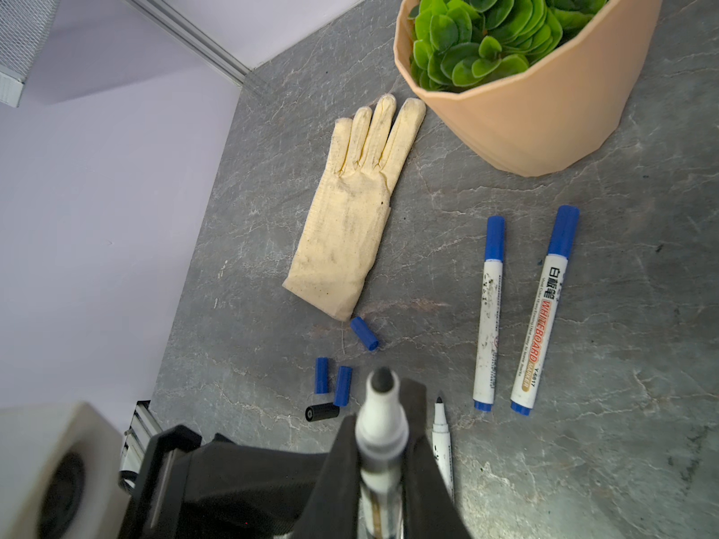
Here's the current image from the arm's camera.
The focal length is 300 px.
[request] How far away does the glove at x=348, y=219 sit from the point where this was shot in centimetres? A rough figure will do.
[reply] The depth is 35 cm.
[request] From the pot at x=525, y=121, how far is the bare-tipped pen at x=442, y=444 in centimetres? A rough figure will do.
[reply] I'd say 21 cm.
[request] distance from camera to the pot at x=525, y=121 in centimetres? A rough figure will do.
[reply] Its depth is about 16 cm.
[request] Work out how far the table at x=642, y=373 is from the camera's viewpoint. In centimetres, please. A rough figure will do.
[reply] Somewhere near 17 cm.
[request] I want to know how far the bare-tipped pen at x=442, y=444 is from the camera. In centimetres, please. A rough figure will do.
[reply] 23 cm from the camera.
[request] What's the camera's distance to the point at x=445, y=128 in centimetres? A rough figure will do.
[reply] 30 cm or so.
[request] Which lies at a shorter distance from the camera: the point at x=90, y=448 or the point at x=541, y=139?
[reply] The point at x=90, y=448 is nearer.
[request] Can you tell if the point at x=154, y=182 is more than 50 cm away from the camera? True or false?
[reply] true
